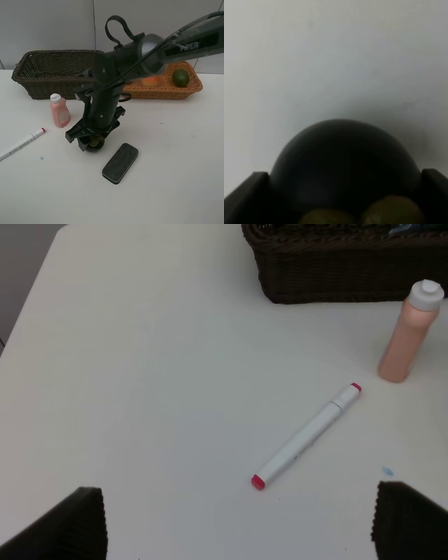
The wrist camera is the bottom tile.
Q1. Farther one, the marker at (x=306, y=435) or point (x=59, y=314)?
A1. That's point (x=59, y=314).

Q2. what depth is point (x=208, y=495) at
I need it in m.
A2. Close to 0.363 m.

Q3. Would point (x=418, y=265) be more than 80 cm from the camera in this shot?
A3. no

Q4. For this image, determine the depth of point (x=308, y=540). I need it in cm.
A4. Close to 33.6 cm.

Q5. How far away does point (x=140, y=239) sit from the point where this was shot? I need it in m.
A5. The camera is 0.613 m from point (x=140, y=239).

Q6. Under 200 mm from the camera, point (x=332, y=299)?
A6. no

